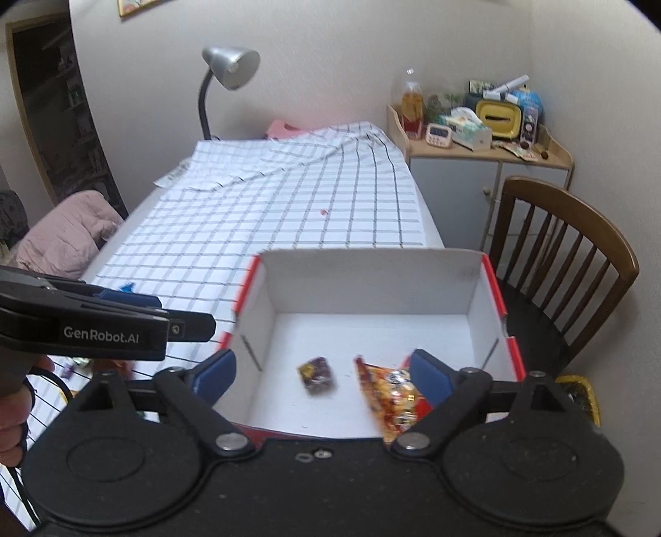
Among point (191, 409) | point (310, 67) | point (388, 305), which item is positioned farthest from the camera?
point (310, 67)

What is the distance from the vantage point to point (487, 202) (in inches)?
33.80

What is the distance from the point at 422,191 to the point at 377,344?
61.7cm

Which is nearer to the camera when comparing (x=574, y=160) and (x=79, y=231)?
(x=574, y=160)

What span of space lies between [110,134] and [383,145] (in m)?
1.188

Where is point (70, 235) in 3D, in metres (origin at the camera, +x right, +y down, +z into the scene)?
(-0.986, -0.179, 0.883)

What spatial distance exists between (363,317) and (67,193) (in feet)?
11.871

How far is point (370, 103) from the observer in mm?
978

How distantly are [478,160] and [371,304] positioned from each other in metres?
0.656

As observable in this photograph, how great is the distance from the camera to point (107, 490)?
0.034 metres

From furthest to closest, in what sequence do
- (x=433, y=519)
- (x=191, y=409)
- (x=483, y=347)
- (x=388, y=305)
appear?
(x=388, y=305) > (x=483, y=347) > (x=191, y=409) > (x=433, y=519)

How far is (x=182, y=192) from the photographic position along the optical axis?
0.791 meters

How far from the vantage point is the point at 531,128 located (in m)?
0.792

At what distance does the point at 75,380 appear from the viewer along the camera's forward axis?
36.4cm

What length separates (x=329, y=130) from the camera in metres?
0.935

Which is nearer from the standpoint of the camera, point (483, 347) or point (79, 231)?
point (483, 347)

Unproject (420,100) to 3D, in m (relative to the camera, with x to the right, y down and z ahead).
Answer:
(0.288, -0.546, 0.785)

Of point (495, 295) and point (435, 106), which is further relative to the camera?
point (435, 106)

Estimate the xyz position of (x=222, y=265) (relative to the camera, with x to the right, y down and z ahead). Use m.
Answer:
(-0.185, -0.029, 0.537)

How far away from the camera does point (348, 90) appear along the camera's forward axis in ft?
3.121

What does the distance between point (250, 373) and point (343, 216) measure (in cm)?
38.5

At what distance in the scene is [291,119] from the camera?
1.038 metres

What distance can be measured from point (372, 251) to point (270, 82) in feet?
3.062
